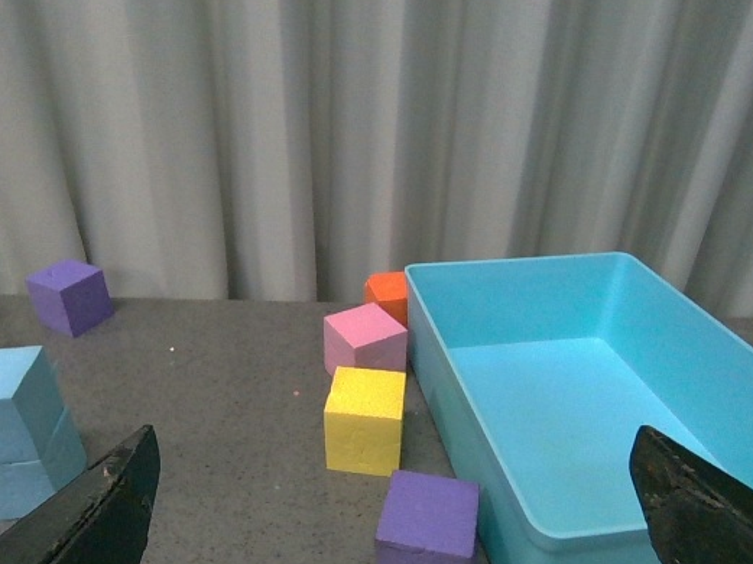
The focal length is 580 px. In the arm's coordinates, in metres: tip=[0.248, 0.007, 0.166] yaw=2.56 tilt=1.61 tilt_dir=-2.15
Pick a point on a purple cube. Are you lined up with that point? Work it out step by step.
Purple cube: pixel (427, 540)
Where the gripper would land, going straight down: below the image
Gap right in the image ≈ 0.039 m
Gap up in the image ≈ 0.160 m
Image right, in the arm's axes = (cos(yaw), sin(yaw)) = (cos(2.56), sin(2.56)) = (-0.836, 0.549)
Image up, in the arm's axes = (-sin(yaw), cos(yaw)) = (-0.549, -0.836)
Move = gap right × image right + gap up × image up = 0.039 × (-0.836, 0.549) + 0.160 × (-0.549, -0.836) = (-0.120, -0.112) m
Target = tip + move = (0.248, 0.007) + (-0.120, -0.112) = (0.128, -0.105) m
Distance to move = √((-0.120)² + (-0.112)²) = 0.164 m
Lined up (within 0.02 m)? 0.164 ≥ 0.02, so no
